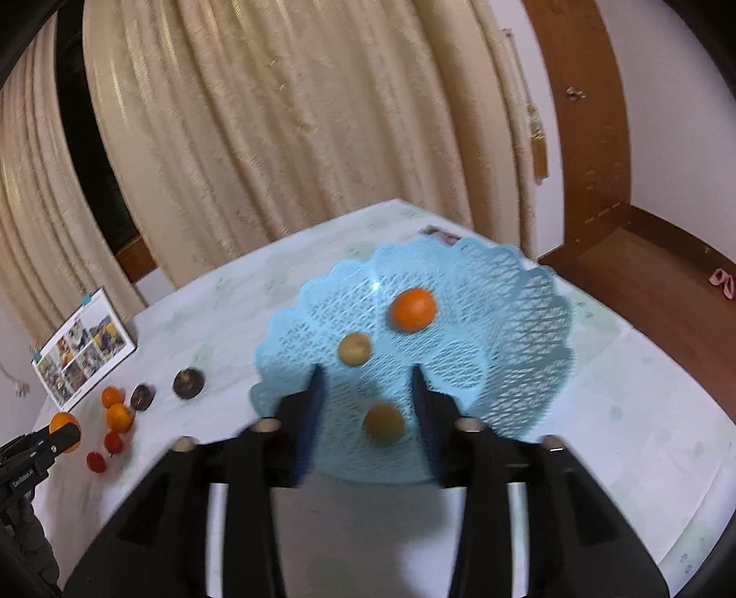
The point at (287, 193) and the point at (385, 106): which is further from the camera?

the point at (287, 193)

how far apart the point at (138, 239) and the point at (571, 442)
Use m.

~1.012 meters

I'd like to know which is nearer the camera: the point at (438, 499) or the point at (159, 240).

the point at (438, 499)

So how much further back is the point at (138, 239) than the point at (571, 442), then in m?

~0.526 meters

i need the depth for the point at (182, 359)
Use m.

~0.326 meters

